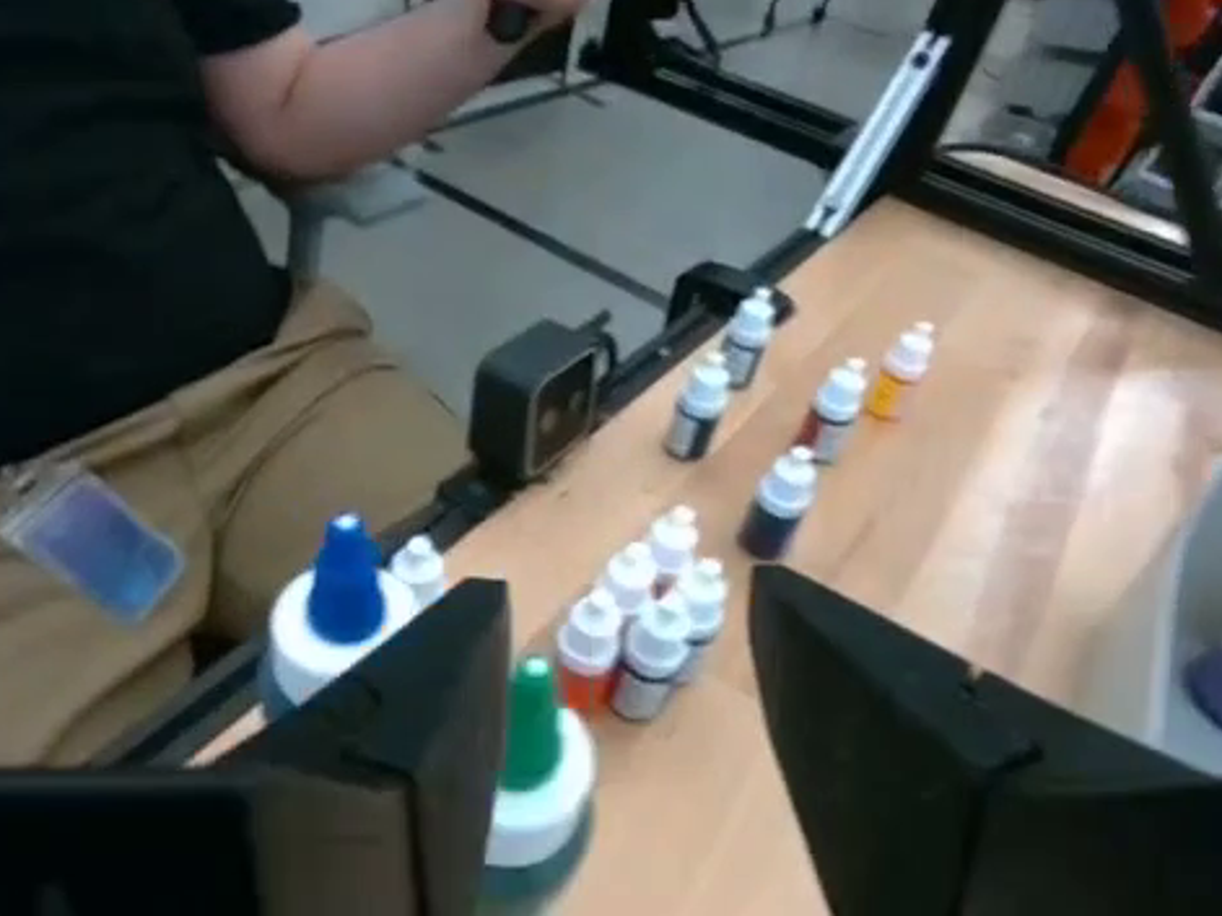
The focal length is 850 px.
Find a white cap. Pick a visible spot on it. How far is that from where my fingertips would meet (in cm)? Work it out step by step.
Where the fingertips would meet: at (633, 595), depth ≈ 10.9 cm
White cap: at (678, 525), depth ≈ 26.2 cm
Ahead = object depth − fingertip depth = 26.2 − 10.9 = 15.3 cm
Right of the fingertips ≈ 2.9 cm
Down from the fingertips ≈ 0.4 cm
Total distance = √(ahead² + right² + down²) = √(15.3² + 2.9² + 0.4²) = 15.6 cm
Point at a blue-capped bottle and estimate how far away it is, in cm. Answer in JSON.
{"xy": [343, 608], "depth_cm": 14.8}
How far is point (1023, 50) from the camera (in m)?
2.263
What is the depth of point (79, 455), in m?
0.536
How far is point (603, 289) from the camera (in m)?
2.013
